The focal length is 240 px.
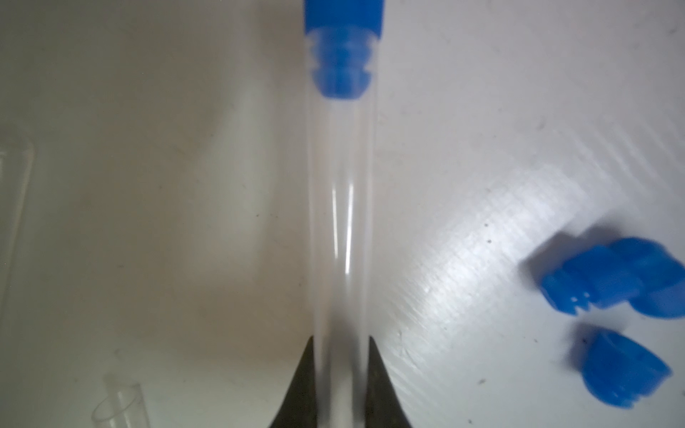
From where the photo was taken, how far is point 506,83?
0.07 m

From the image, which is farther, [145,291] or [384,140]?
[145,291]

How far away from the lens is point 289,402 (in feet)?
0.21

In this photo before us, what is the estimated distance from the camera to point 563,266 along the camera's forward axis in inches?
3.03

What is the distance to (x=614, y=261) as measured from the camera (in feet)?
0.24

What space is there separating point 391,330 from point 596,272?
6.6cm

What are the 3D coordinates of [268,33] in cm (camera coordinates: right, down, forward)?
(-2.3, -5.3, 7.5)

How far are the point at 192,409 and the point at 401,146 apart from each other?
14.2 cm

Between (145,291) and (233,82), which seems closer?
(233,82)

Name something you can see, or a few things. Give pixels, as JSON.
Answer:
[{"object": "capped tube", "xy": [340, 223]}]

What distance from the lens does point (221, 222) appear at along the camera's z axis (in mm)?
90

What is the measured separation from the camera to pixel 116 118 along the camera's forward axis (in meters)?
0.09

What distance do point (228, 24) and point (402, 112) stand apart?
0.06 metres

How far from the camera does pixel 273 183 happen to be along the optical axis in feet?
0.28

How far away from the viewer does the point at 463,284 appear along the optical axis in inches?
3.37

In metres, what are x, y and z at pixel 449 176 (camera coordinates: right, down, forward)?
(0.035, -0.011, 0.078)

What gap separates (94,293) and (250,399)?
80 mm
